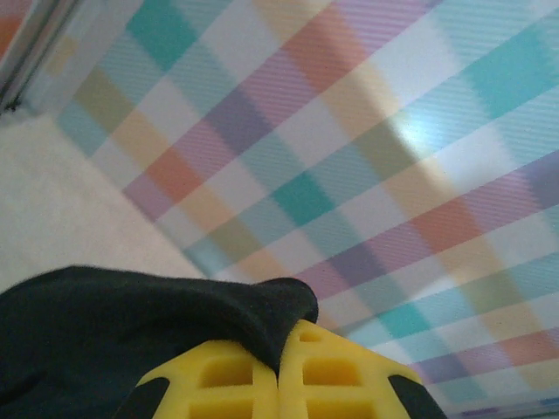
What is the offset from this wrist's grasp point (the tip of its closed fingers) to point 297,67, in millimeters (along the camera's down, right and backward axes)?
(-244, 33, -406)

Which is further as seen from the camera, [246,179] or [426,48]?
[246,179]

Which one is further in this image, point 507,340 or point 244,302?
point 507,340

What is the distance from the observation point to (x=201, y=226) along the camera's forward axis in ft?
2.292

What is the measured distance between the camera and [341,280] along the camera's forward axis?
2.276 feet

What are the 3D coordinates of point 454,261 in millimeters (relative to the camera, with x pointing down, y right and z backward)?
(91, 323, -612)

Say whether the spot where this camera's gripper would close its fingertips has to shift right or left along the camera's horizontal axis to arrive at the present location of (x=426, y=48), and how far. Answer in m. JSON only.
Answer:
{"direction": "right", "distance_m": 0.200}

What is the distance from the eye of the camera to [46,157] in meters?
0.599

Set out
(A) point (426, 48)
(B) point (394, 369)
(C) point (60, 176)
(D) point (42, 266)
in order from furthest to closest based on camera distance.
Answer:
(C) point (60, 176)
(D) point (42, 266)
(A) point (426, 48)
(B) point (394, 369)

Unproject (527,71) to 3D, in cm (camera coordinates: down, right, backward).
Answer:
(-18.0, 32.7, -43.7)

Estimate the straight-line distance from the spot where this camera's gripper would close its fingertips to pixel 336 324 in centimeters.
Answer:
72.0

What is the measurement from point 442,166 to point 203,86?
0.393 m

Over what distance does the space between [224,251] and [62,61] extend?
0.448 meters

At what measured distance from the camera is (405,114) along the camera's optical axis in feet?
1.638

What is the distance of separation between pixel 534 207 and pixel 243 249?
508 mm

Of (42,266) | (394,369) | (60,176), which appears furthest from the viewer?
(60,176)

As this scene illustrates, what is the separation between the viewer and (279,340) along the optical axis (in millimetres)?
74

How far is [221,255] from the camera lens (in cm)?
72.8

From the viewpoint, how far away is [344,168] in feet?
1.854

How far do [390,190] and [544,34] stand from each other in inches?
10.78

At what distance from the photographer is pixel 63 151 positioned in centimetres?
63.1

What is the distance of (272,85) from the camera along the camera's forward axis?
1.705 ft

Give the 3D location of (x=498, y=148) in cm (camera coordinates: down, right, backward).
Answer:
(-9.0, 32.6, -49.5)

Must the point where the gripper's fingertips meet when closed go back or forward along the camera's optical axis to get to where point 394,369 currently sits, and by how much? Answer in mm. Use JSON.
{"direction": "back", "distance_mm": 28}

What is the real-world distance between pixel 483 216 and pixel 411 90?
0.803 feet

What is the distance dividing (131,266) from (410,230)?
0.507m
